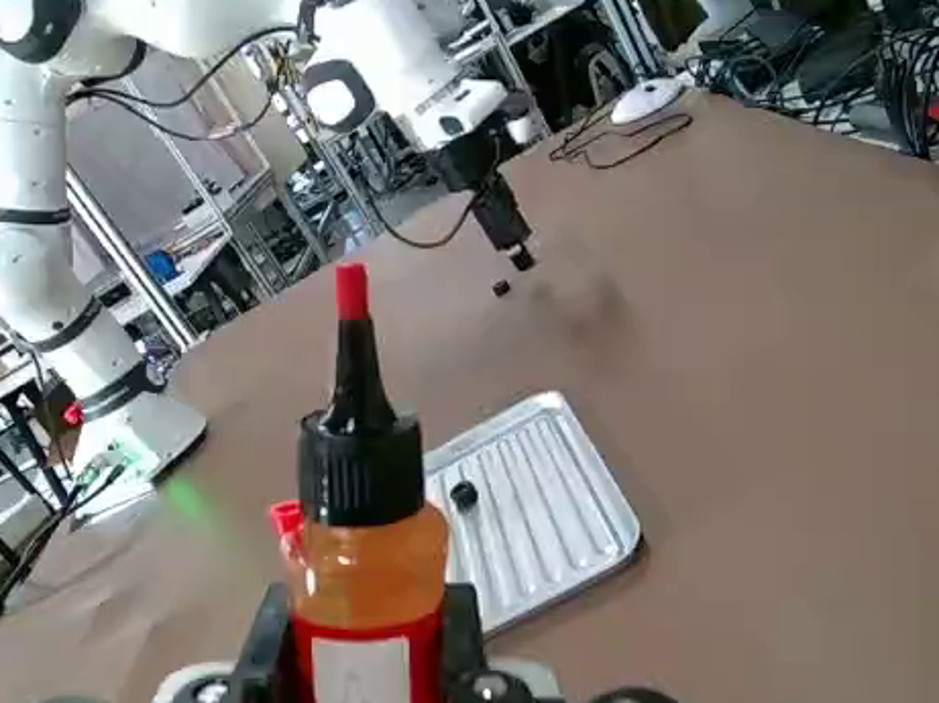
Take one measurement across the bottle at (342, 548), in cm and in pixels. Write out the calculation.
Real size ≈ 2.8 cm
Opposite edges: (284, 554), (446, 538)
Size in the image = √((446 − 284)² + (554 − 538)²) = 163 px
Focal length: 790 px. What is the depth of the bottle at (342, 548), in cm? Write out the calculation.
Depth = focal length × real size / size in the image = 790 × 2.8 / 163 = 13.6 cm
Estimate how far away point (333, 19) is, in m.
0.84
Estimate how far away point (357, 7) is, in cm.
82.6
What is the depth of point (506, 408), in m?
0.77
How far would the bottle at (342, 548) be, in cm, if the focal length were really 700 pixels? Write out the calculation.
Depth = focal length × real size / size in the image = 700 × 2.8 / 163 = 12.0 cm
